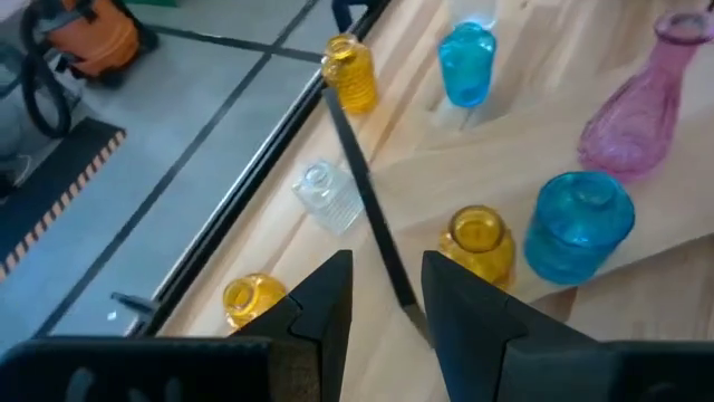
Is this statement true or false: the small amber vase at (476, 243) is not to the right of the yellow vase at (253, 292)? false
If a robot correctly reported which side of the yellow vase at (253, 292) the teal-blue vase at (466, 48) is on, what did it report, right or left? right
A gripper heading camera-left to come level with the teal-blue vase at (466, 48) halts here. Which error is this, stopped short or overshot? overshot
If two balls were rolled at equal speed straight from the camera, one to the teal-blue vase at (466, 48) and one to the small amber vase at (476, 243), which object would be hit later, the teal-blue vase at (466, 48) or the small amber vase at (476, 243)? the teal-blue vase
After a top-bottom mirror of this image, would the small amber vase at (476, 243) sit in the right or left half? right
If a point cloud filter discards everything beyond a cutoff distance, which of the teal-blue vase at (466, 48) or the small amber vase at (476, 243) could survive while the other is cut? the small amber vase
